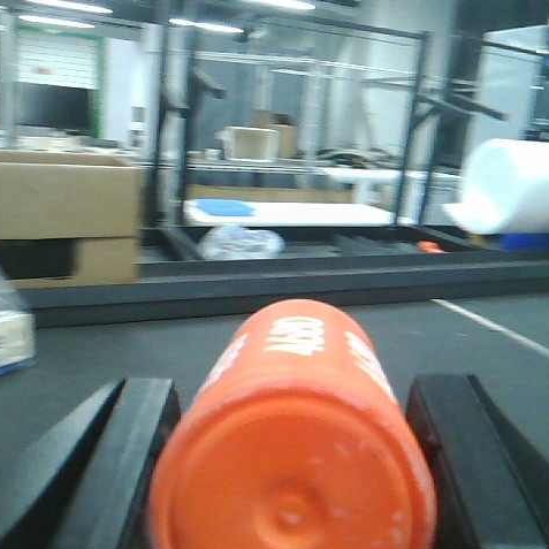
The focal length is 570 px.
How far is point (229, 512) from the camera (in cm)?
8.7
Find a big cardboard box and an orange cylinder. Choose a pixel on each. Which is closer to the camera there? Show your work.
Big cardboard box: pixel (16, 198), depth: about 97.7 cm
Orange cylinder: pixel (292, 455), depth: about 8.7 cm
Depths: 8.7 < 97.7
Closer to the camera: orange cylinder
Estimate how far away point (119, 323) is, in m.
1.056
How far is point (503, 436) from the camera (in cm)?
9.0
